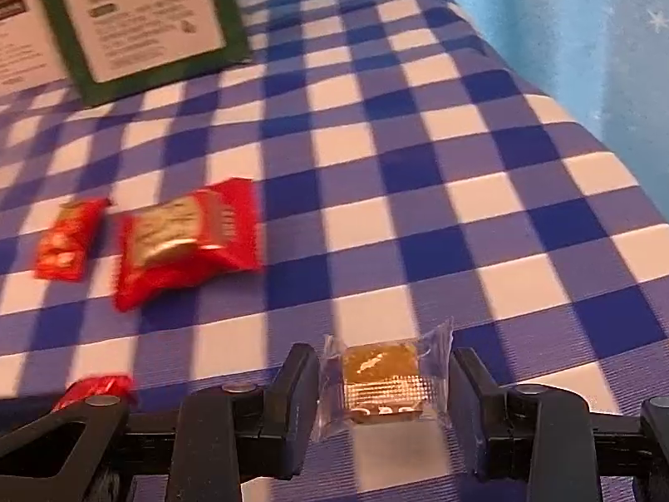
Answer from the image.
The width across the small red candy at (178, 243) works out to 3.6 centimeters.
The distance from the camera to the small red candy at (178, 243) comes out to 23.3 centimeters.
